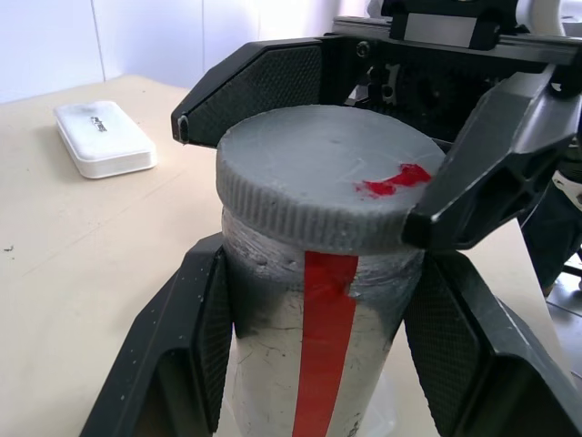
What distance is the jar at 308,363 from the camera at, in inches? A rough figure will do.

Estimated at 3 inches.

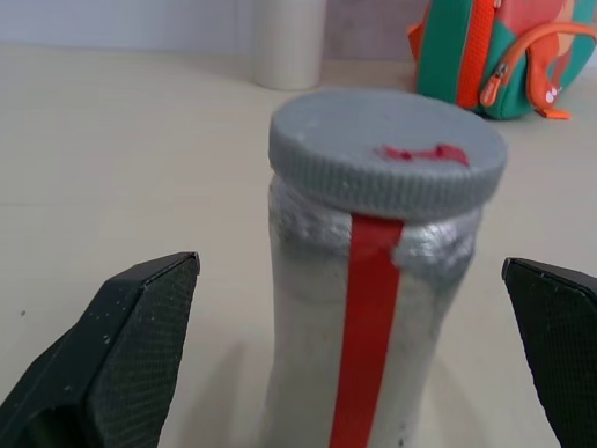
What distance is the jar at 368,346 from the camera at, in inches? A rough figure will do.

Estimated at 3 inches.

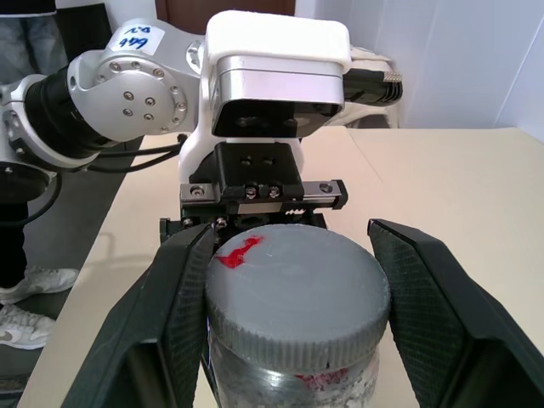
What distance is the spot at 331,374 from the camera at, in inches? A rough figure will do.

Estimated at 3 inches.

